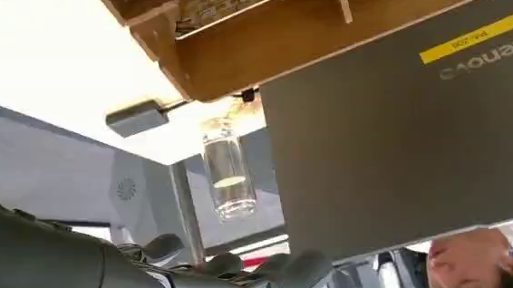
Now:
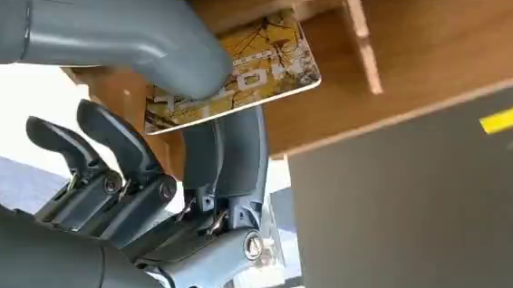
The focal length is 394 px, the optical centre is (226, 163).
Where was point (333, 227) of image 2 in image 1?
[304, 148]
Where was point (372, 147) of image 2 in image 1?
[334, 81]
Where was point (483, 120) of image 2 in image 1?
[422, 54]
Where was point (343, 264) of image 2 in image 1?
[313, 176]
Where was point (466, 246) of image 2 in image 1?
[409, 152]
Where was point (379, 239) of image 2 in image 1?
[342, 154]
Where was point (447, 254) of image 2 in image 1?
[394, 159]
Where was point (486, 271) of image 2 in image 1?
[423, 168]
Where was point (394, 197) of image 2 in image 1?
[353, 120]
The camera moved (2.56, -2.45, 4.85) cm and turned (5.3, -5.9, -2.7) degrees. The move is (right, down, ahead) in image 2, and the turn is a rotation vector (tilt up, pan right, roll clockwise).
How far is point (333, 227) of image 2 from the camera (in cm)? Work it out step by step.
In image 1: (304, 148)
Lens distortion: small
Corrected for the turn = (304, 148) rotated by (-5.3, 5.9, 2.7) degrees = (347, 189)
Disparity in y = 189 - 227 = -38 px
Pixels from centre = 189 - 163 = 26 px
Depth = (focal length * move down - pixels from centre * move ahead) / disparity = (394 * (-2.45) - 26 * 4.85) / (-38) = (-965.3 - 126.1) / (-38) = -1091.4 / (-38) = 28.7 cm
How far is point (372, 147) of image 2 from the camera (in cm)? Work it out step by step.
In image 1: (334, 81)
Lens distortion: small
Corrected for the turn = (334, 81) rotated by (-5.3, 5.9, 2.7) degrees = (380, 122)
Disparity in y = 122 - 147 = -25 px
Pixels from centre = 122 - 163 = -41 px
Depth = (focal length * move down - pixels from centre * move ahead) / disparity = (394 * (-2.45) - (-41) * 4.85) / (-25) = (-965.3 - (-198.85)) / (-25) = -766.45 / (-25) = 30.7 cm
